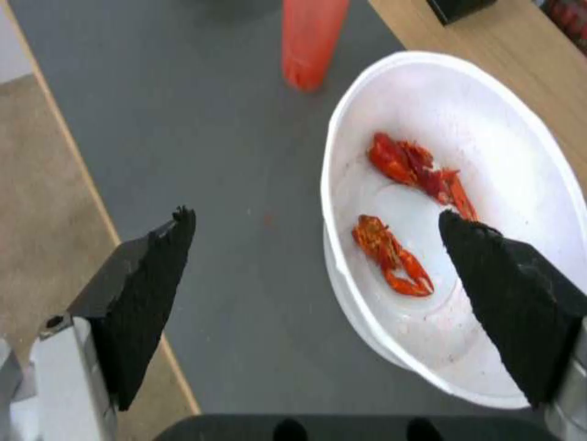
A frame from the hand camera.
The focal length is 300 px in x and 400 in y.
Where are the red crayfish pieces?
The red crayfish pieces are inside the white bowl.
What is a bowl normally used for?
Holding or serving food.
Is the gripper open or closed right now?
The gripper is open, with its two black fingers spread wide apart.
What's the distance from my viewpoint to the red cup at (312, 37)? No need to be exact. Spell it out.
Thirty centimetres
